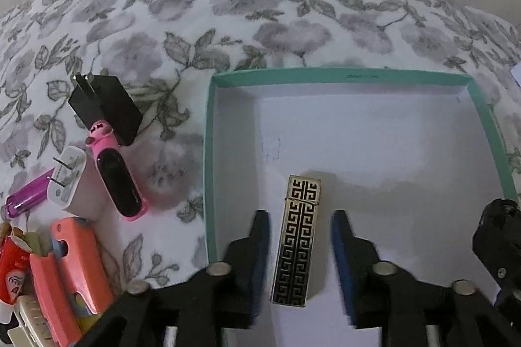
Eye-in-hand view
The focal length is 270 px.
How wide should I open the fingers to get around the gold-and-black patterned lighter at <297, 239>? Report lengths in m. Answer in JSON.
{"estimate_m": 0.020}
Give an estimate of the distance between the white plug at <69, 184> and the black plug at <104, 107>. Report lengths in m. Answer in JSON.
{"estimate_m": 0.056}
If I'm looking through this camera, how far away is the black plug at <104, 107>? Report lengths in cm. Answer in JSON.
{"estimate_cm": 14.3}
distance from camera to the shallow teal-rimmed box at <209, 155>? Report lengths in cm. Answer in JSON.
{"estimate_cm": 16.3}
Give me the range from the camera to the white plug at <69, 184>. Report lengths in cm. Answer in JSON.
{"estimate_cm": 12.6}
